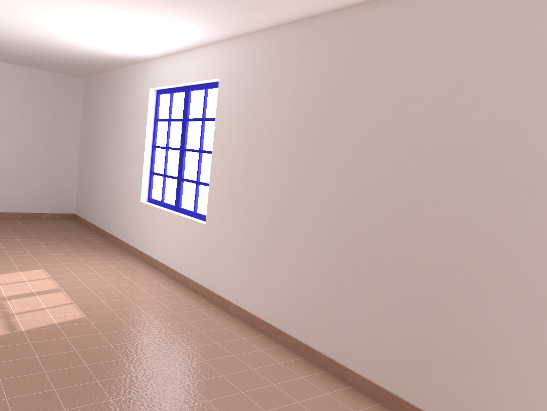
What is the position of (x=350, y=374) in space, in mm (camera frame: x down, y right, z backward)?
(1113, 504, -3117)

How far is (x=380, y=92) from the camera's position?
9.85 feet

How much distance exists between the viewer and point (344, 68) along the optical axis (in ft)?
10.7

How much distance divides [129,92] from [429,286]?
5211 mm

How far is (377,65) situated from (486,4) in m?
0.73

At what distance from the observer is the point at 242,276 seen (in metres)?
4.18

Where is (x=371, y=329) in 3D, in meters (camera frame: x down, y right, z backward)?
(0.79, 0.62, -3.00)

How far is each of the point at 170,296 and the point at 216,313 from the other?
1.99 ft

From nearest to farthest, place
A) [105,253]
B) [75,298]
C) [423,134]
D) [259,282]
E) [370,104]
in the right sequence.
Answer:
[423,134]
[370,104]
[259,282]
[75,298]
[105,253]

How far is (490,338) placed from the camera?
2.39 metres

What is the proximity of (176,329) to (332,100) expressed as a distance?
2.13 metres

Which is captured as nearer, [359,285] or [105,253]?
[359,285]

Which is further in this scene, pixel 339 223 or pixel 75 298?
pixel 75 298

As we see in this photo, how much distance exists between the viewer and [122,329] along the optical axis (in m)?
3.64

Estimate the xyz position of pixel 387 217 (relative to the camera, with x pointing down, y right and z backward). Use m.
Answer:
(0.07, 0.70, -2.93)

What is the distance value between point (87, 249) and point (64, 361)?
3.44 metres

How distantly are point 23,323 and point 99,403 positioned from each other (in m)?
1.37

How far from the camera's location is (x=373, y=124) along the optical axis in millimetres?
3035

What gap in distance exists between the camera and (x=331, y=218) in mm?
3314

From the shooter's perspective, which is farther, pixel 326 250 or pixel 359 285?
pixel 326 250

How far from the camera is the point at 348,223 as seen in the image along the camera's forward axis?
125 inches

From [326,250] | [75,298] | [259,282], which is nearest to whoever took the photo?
[326,250]

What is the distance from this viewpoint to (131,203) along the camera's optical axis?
6.34m
